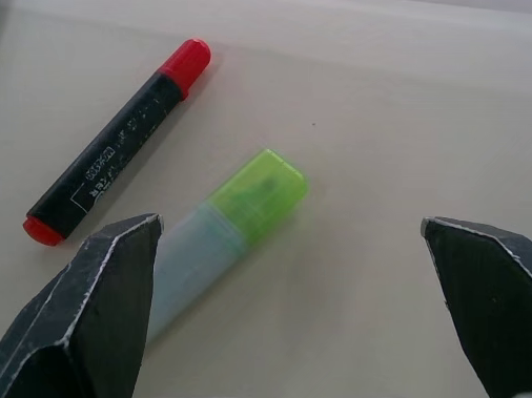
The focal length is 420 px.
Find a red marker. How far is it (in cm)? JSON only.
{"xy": [74, 193], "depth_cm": 17.4}
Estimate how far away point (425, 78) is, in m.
0.194
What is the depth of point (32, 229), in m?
0.168
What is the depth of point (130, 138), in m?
0.188
